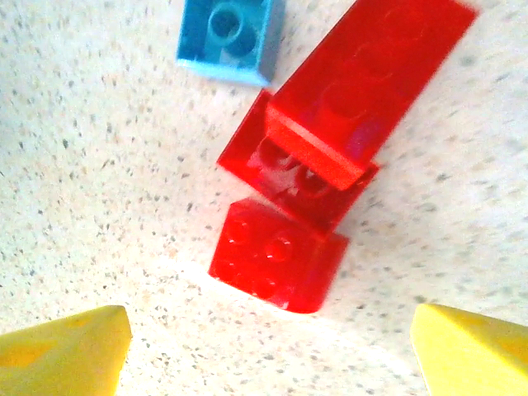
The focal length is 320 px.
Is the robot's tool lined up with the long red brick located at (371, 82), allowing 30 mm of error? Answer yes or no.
No

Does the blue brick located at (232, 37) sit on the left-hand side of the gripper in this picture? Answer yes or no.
Yes

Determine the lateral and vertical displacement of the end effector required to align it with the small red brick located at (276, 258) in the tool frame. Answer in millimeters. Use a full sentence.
The horizontal and vertical correction to target the small red brick located at (276, 258) is 3 mm right and 1 mm up.

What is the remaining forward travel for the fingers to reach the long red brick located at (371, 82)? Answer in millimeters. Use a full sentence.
Counting only the direction the gripper points, the long red brick located at (371, 82) is ahead of the jaw tips by 27 mm.

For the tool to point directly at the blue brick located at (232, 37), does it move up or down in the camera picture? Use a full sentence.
For the fingers to point right at the blue brick located at (232, 37), the wrist-cam view says move up.

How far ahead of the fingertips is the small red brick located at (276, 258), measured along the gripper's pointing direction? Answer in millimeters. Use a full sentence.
Projected onto the approach axis, the distance from the fingertips to the small red brick located at (276, 258) comes to 29 mm.

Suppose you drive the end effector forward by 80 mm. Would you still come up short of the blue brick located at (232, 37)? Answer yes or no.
No

